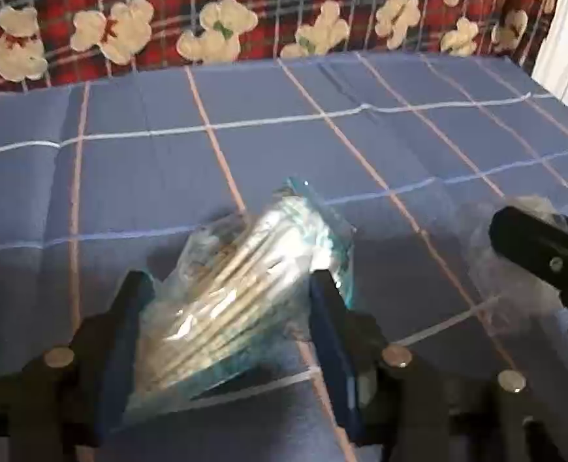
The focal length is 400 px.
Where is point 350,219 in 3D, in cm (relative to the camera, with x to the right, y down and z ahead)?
(3.7, -0.6, 21.9)

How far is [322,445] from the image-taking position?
0.441ft

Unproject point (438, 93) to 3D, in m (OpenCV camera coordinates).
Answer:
(0.155, -0.128, 0.354)

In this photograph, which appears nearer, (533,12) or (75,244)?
(75,244)

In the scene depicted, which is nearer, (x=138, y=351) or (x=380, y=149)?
(x=138, y=351)

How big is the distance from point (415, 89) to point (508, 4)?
0.843 feet

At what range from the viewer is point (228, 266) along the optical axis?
118mm

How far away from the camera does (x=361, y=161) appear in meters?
0.26

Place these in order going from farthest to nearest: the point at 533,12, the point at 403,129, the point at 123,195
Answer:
the point at 533,12 → the point at 403,129 → the point at 123,195

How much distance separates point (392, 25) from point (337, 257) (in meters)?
0.36

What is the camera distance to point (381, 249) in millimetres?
207

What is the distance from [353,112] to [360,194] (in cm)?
9.9

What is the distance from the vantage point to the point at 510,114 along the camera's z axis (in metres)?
0.35

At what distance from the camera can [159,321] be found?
10.7 cm

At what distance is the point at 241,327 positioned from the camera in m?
0.11

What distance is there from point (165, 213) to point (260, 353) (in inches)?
4.62

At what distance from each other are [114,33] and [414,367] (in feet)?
1.10

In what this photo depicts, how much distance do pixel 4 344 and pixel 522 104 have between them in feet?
1.59

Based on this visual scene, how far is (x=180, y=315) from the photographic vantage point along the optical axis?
10.8cm

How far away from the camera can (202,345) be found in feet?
0.35

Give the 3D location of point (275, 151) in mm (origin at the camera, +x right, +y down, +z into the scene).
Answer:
(-5, -52, 257)

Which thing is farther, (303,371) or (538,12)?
(538,12)

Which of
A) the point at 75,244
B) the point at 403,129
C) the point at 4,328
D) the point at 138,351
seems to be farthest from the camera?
the point at 403,129
